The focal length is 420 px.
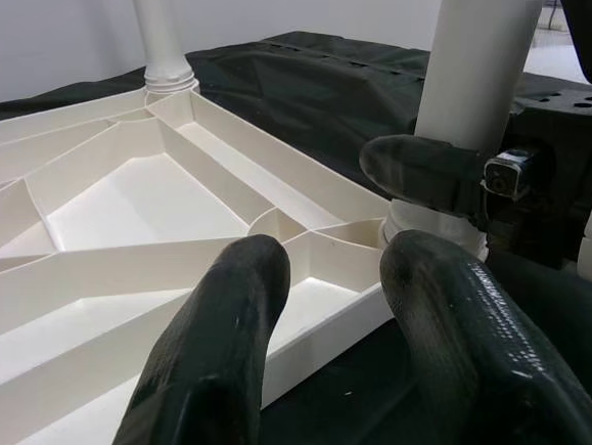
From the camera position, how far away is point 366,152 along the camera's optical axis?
194mm

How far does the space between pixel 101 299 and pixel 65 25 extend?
15.29 inches

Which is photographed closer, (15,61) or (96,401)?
(96,401)

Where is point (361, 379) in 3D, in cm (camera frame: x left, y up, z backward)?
(-2.8, -6.7, -17.7)

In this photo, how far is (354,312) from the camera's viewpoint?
174 mm

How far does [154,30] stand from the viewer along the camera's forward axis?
35.2 cm

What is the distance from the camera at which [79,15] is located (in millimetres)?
469

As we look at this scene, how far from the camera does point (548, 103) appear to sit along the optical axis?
146 millimetres

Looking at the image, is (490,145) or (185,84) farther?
(185,84)

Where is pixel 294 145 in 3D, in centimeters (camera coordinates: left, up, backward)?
(0.0, 6.2, -34.1)

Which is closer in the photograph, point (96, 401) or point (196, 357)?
point (196, 357)

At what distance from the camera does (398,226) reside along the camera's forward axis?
0.209 metres

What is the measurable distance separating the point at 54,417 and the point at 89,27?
0.454 meters

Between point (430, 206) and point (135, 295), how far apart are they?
0.503 feet

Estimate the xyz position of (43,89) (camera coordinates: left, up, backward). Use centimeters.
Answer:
(28.1, 14.8, -46.8)

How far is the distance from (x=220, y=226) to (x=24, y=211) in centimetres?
12.4

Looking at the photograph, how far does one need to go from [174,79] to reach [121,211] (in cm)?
15.3

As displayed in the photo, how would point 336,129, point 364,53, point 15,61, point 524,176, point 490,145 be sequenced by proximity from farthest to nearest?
point 364,53 > point 15,61 > point 336,129 > point 490,145 > point 524,176

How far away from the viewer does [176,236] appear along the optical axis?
247mm

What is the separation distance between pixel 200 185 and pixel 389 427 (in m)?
0.202

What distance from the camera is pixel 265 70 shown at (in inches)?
19.50

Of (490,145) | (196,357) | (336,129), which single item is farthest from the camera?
(336,129)

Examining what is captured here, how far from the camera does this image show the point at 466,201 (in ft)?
0.507
